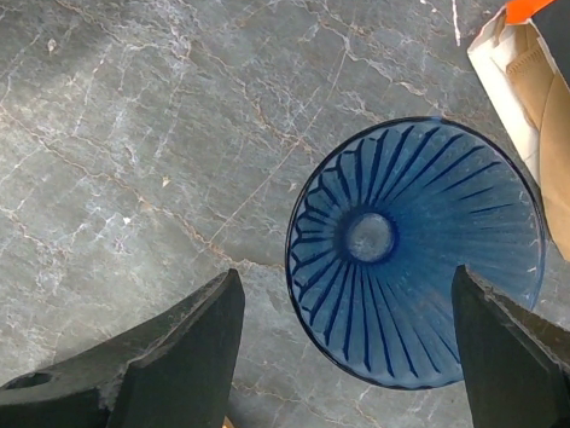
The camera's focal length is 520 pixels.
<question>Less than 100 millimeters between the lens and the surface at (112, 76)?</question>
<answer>No.</answer>
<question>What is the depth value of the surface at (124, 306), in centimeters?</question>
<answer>24.5</answer>
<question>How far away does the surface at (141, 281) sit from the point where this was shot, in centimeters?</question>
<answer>24.5</answer>
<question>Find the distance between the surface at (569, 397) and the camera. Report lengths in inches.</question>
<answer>2.6</answer>
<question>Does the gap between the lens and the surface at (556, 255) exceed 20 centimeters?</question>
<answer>Yes.</answer>
